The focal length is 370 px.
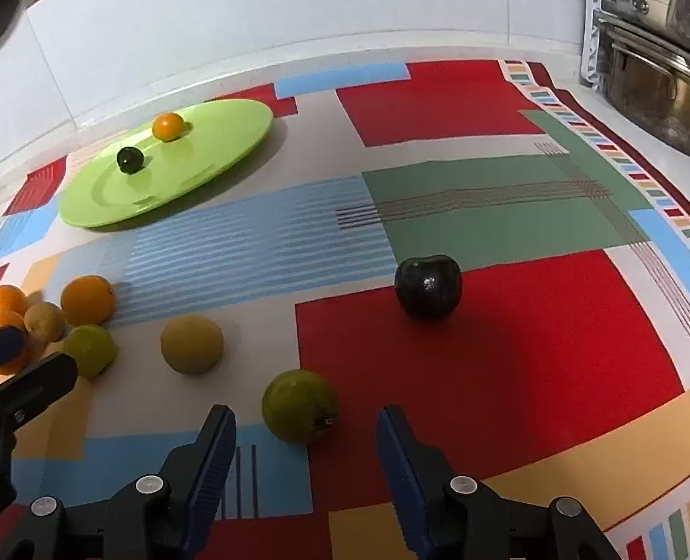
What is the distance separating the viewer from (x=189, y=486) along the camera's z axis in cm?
6.9

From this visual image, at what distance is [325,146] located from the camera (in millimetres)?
294

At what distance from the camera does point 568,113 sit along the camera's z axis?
0.332 m

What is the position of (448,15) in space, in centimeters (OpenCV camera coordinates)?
(13.7, -33.1, 36.6)

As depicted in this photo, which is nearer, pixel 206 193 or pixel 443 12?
pixel 206 193

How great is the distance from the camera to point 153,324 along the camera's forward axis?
7.19 inches

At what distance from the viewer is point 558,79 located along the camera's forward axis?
398 mm

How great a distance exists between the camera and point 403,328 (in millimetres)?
167

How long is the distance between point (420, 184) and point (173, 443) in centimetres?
21.2

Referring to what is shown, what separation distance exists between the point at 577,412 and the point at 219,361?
0.535ft

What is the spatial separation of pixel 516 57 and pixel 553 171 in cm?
26.6

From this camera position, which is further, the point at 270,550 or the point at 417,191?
the point at 417,191

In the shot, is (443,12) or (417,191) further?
(443,12)

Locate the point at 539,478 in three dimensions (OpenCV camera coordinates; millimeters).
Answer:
(77, 72, 113)

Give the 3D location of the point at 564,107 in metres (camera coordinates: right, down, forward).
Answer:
(0.257, -0.204, 0.343)

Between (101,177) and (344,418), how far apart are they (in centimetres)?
34.3

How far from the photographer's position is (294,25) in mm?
359

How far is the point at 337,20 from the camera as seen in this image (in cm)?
36.2

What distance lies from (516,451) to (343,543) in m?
0.073

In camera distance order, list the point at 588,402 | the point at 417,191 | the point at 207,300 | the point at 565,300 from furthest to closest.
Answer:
the point at 417,191 > the point at 207,300 > the point at 565,300 > the point at 588,402

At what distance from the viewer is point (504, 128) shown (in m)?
0.300

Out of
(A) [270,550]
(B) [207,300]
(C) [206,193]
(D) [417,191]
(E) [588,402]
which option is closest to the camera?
(A) [270,550]

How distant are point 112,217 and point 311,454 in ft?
0.751
